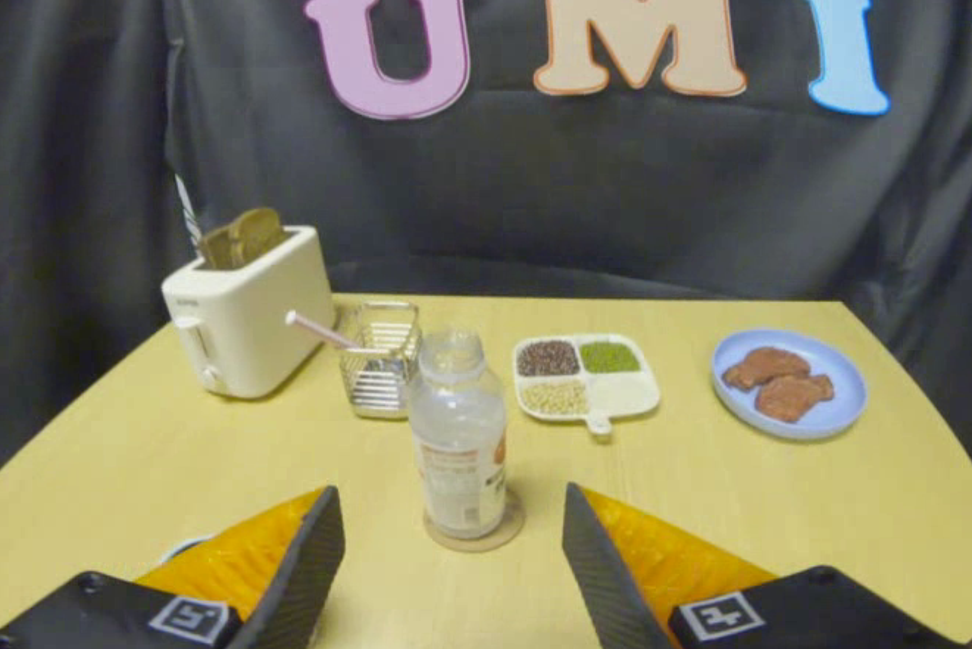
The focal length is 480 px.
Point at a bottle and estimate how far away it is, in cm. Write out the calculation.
Location: (459, 440)
Opposite edges: (412, 434), (505, 434)
Apparent span = 505 - 412 = 93 px
Physical span ≈ 5.6 cm
Depth = focal length · physical span / apparent span = 480 · 5.6 / 93 = 28.9 cm
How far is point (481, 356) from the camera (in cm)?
28.0
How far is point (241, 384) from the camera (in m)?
0.509
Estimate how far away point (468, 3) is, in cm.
61.4
